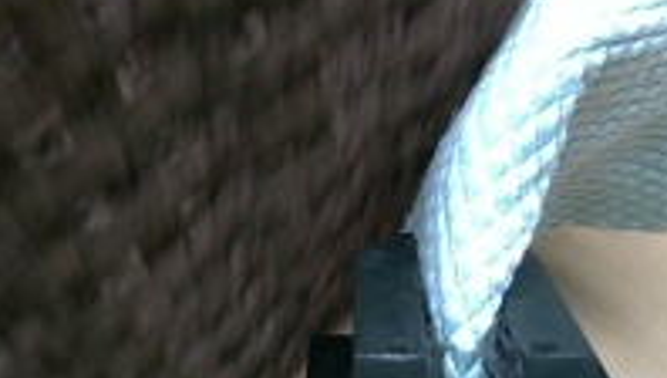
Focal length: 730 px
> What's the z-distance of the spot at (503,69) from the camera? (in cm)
Maybe 9.0 cm.
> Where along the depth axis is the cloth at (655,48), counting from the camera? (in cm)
It's 8.9 cm away.
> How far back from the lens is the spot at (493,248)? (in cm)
8.6 cm.
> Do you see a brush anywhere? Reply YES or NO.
NO
